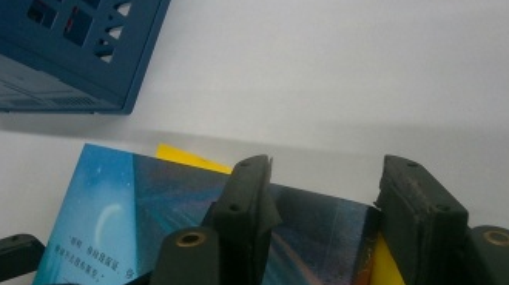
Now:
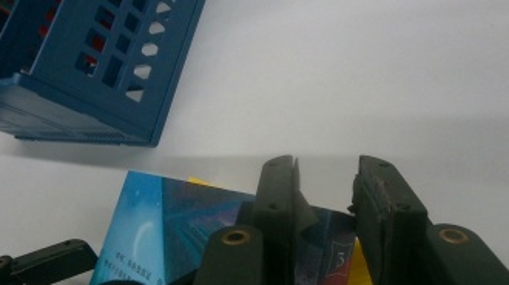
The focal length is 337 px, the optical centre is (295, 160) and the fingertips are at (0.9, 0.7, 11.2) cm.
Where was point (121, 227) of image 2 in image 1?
[77, 208]
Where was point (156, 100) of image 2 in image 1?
[130, 62]
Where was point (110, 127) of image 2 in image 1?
[75, 89]
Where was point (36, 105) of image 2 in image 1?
out of view
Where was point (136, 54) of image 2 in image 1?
[104, 8]
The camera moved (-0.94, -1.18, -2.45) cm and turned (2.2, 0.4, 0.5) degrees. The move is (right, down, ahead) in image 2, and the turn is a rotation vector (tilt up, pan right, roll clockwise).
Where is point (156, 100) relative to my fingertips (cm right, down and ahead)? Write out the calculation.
Match in image 1: (130, 62)
Lens distortion: small
With the camera's turn undone = (130, 62) rotated by (-2.2, -0.4, -0.5) degrees = (128, 77)
Parallax in x = 128 - 156 = -28 px
Pixels from centre = 128 - 295 = -167 px
Depth = (focal length * move right - pixels from centre * move ahead) / parallax = (337 * (-0.94) - (-167) * (-2.45)) / (-28) = (-316.78 - 409.15) / (-28) = -725.93 / (-28) = 25.9 cm
Right of the camera = (x - centre x) * depth / focal length = (156 - 295) * 25.9 / 337 = -10.7 cm
Down from the camera = (y - centre y) * depth / focal length = (100 - 160) * 25.9 / 337 = -4.6 cm
Offset = (right, down, depth) - fingertips = (-10.7, -4.6, 25.9) - (0.9, 0.7, 11.2) = (-11.6, -5.3, 14.7) cm
Would the fingertips close on that exact spot? no
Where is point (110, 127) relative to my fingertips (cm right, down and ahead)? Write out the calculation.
Match in image 1: (75, 89)
Lens distortion: small
With the camera's turn undone = (75, 89) rotated by (-2.2, -0.4, -0.5) degrees = (73, 104)
Parallax in x = 73 - 110 = -37 px
Pixels from centre = 73 - 295 = -222 px
Depth = (focal length * move right - pixels from centre * move ahead) / parallax = (337 * (-0.94) - (-222) * (-2.45)) / (-37) = (-316.78 - 543.9) / (-37) = -860.68 / (-37) = 23.3 cm
Right of the camera = (x - centre x) * depth / focal length = (110 - 295) * 23.3 / 337 = -12.8 cm
Down from the camera = (y - centre y) * depth / focal length = (127 - 160) * 23.3 / 337 = -2.3 cm
Offset = (right, down, depth) - fingertips = (-12.8, -2.3, 23.3) - (0.9, 0.7, 11.2) = (-13.7, -3.0, 12.1) cm
Would the fingertips close on that exact spot? no
